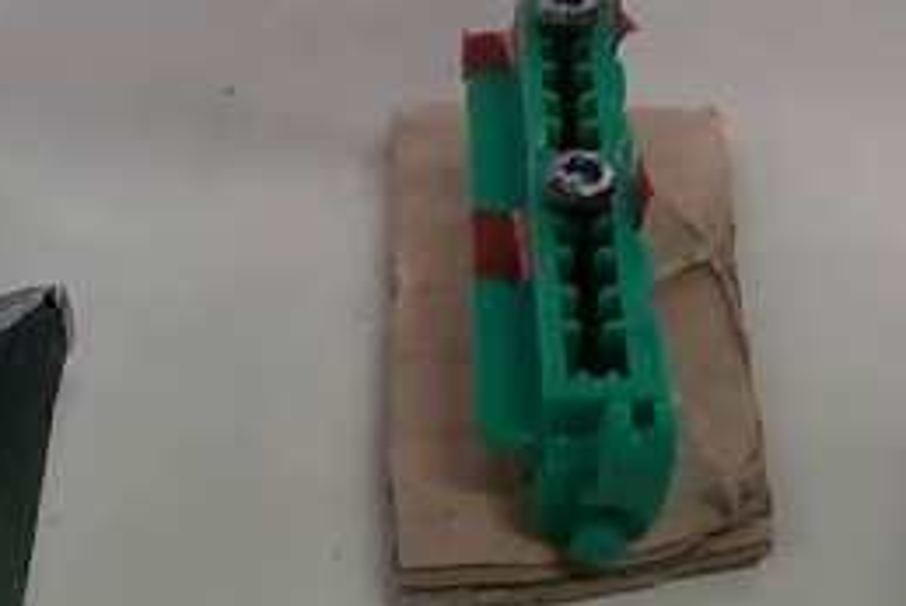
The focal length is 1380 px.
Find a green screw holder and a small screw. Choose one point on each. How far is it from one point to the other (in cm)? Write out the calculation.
Green screw holder: at (575, 373), depth ≈ 9.1 cm
Small screw: at (582, 180), depth ≈ 10.0 cm
Gap in the image plane ≈ 1.3 cm
Depth gap = 10.0 - 9.1 = 0.9 cm
Distance = √(gap in the image plane² + depth gap²) = √(1.3² + 0.9²) = 1.6 cm
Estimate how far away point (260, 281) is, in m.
0.113
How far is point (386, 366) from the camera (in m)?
0.106
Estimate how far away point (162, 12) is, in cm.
13.8
